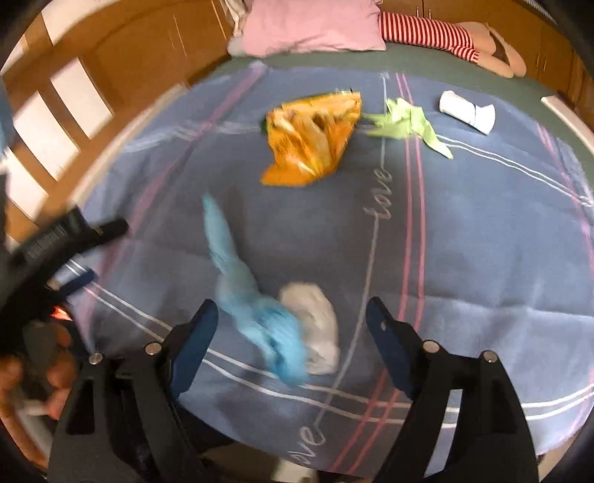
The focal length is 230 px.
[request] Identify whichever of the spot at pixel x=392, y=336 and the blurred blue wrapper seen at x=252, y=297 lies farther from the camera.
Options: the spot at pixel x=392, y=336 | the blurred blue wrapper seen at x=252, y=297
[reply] the blurred blue wrapper seen at x=252, y=297
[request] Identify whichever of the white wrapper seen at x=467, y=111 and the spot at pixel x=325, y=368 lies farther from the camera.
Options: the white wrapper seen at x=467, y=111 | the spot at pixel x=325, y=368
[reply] the white wrapper seen at x=467, y=111
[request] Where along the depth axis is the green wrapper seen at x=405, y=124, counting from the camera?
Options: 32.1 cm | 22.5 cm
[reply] 22.5 cm
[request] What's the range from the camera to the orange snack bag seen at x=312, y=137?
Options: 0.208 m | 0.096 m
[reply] 0.208 m
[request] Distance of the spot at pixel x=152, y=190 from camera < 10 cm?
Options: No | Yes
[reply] No
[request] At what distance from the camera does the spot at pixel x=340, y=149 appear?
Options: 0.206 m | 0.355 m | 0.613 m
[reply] 0.206 m
